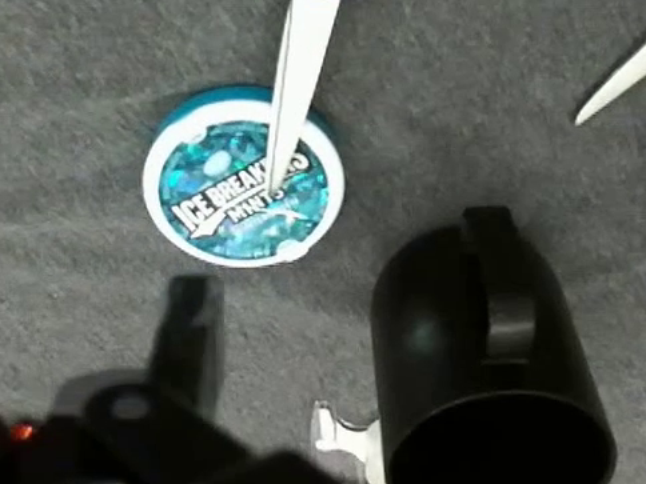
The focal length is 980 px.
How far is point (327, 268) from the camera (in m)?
0.431
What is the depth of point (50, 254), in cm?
42.7
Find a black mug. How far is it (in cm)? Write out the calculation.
Position in the image: (483, 324)
Edge pixels: (376, 384), (583, 354)
Size in pixels = sqrt((583 - 376)**2 + (384 - 354)**2) = 209 px
True size ~ 7.8 cm
Distance = focal length * true size / size in pixels = 980 * 7.8 / 209 = 36.6 cm
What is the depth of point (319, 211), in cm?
39.8
